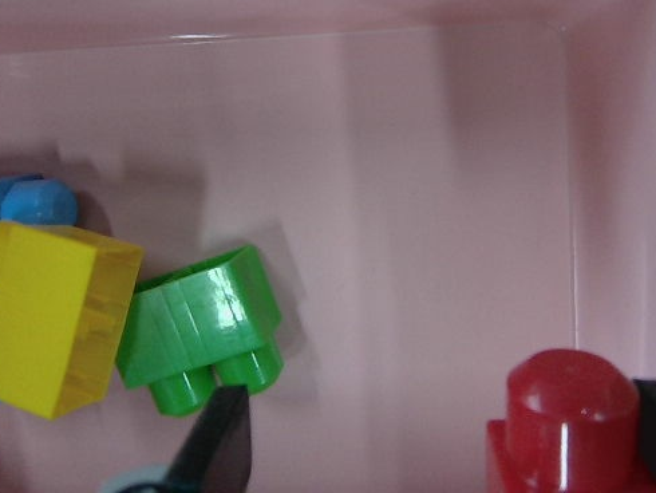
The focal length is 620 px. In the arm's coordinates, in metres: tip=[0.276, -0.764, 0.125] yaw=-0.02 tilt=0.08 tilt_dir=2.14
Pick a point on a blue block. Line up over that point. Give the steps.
Blue block: pixel (28, 198)
Where the gripper would land: (431, 291)
Error right in the picture ≈ -0.164 m
Error up in the picture ≈ 0.047 m
Picture right, in the arm's axes = (cos(yaw), sin(yaw)) = (cos(-0.02), sin(-0.02)) = (1.000, -0.020)
Picture up, in the arm's axes = (-sin(yaw), cos(yaw)) = (0.020, 1.000)
Move = error right * picture right + error up * picture up = -0.164 * (1.000, -0.020) + 0.047 * (0.020, 1.000) = (-0.163, 0.050) m
New position = tip + move = (0.276, -0.764) + (-0.163, 0.050) = (0.113, -0.714) m
Length of the move = sqrt((-0.163)^2 + 0.050^2) = 0.170 m
Lined up before the move (within 0.02 m)? 0.170 >= 0.02, so no
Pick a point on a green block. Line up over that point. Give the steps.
Green block: pixel (201, 324)
Where the gripper would land: (431, 291)
Error right in the picture ≈ -0.093 m
Error up in the picture ≈ -0.006 m
Picture right, in the arm's axes = (cos(yaw), sin(yaw)) = (cos(-0.02), sin(-0.02)) = (1.000, -0.020)
Picture up, in the arm's axes = (-sin(yaw), cos(yaw)) = (0.020, 1.000)
Move = error right * picture right + error up * picture up = -0.093 * (1.000, -0.020) + (-0.006) * (0.020, 1.000) = (-0.093, -0.004) m
New position = tip + move = (0.276, -0.764) + (-0.093, -0.004) = (0.183, -0.768) m
Length of the move = sqrt((-0.093)^2 + (-0.004)^2) = 0.093 m
Lined up before the move (within 0.02 m)? 0.093 >= 0.02, so no
